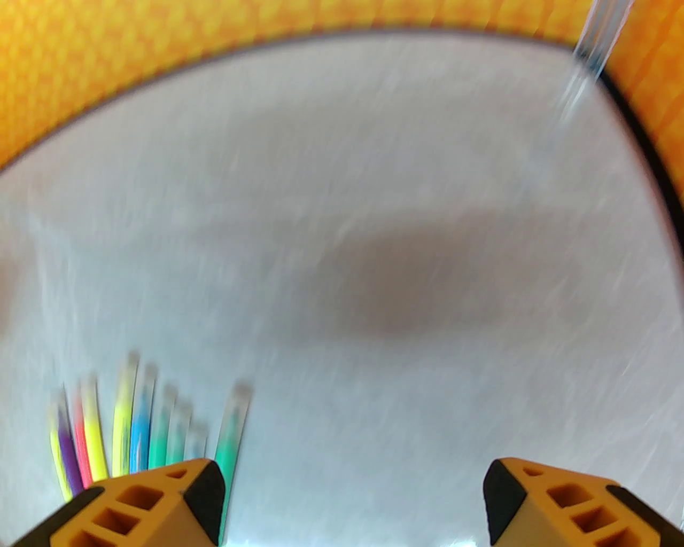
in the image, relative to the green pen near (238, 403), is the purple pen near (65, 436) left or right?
left
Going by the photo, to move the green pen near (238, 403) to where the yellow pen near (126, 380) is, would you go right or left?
left
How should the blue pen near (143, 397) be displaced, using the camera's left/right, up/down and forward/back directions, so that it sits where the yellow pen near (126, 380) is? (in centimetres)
2.0 centimetres to the left, 1.1 centimetres up, 0.6 centimetres forward
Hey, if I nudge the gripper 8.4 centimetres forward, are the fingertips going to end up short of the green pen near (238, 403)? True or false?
true
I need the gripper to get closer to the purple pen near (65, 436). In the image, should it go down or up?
down
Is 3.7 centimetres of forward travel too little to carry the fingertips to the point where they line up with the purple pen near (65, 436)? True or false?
true
